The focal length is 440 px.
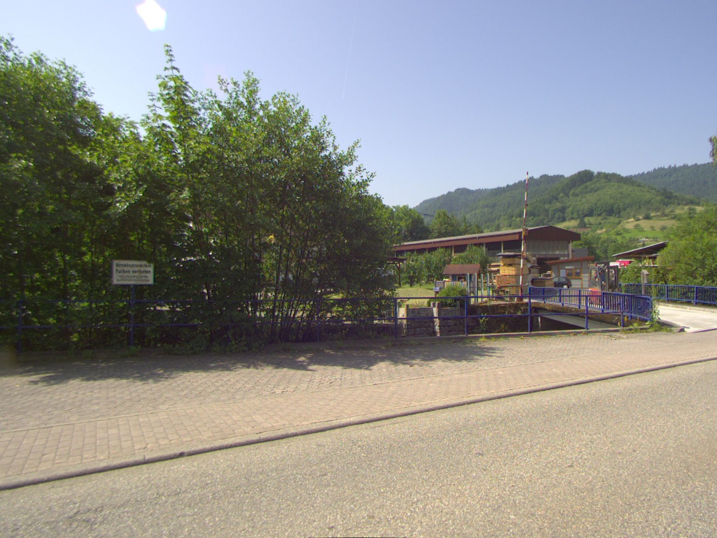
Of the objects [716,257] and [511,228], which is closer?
[716,257]

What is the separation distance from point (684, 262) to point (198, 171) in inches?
1363

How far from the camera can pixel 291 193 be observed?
10599mm

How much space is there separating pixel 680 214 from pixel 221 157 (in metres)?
40.0

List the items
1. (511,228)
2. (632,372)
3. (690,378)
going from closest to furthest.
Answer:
(690,378)
(632,372)
(511,228)

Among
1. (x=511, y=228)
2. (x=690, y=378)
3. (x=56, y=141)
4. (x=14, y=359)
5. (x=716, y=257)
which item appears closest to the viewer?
(x=690, y=378)

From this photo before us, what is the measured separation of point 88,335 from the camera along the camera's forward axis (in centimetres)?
1083

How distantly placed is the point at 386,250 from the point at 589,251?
157 ft

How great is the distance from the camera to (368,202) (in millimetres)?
10402

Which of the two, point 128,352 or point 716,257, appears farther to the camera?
point 716,257

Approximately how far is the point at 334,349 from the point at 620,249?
228 ft

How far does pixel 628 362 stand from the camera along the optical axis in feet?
25.8

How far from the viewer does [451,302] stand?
24159 mm

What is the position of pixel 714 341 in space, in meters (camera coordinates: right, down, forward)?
(8.61, 1.69, 10.59)

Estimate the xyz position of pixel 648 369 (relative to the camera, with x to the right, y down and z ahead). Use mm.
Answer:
(4833, 1611, 7312)

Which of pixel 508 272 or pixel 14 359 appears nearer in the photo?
pixel 14 359

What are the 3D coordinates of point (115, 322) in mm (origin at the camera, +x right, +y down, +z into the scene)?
(-5118, 1087, 9325)

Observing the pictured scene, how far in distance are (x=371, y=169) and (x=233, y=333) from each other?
15.9ft

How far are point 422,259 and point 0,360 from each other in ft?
187

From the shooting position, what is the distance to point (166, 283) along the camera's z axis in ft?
33.7

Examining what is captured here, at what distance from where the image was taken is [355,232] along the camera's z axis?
1113 cm

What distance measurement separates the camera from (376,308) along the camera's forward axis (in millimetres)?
11634

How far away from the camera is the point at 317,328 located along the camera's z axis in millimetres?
12437
